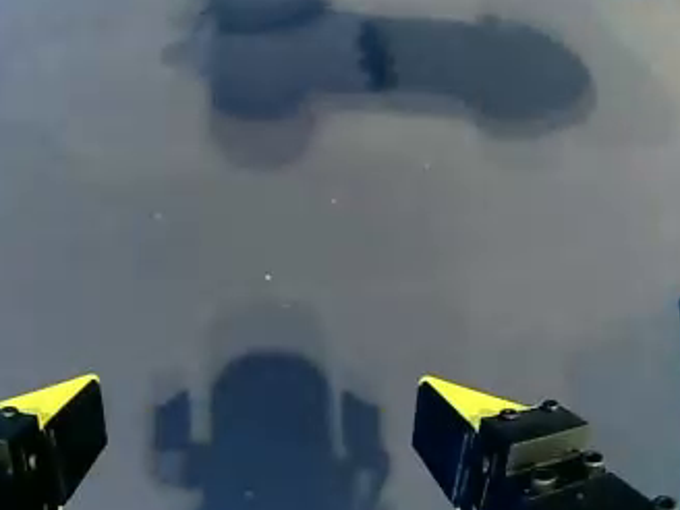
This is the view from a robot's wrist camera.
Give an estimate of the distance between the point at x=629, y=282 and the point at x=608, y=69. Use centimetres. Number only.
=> 19.6
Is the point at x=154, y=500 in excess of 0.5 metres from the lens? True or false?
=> False
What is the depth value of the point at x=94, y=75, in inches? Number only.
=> 10.0
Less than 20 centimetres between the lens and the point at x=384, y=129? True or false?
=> False
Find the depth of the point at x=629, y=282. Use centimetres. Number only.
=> 28.4
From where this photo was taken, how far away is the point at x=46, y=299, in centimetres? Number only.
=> 22.0
